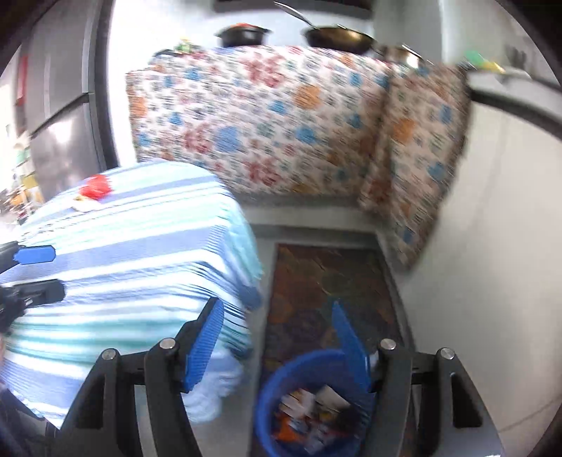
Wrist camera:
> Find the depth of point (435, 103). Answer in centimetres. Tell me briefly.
Looking through the camera, point (435, 103) is about 35.2 cm away.
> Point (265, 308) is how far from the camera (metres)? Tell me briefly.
The camera is separated from point (265, 308) by 0.686 m.
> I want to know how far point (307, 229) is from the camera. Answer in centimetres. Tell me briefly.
The estimated depth of point (307, 229) from the camera is 90.8 cm.
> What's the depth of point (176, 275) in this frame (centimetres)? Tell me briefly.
Seen from the camera, point (176, 275) lies at a depth of 20.1 cm.
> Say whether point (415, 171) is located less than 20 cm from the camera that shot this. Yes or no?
No
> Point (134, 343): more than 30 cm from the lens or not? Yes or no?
No
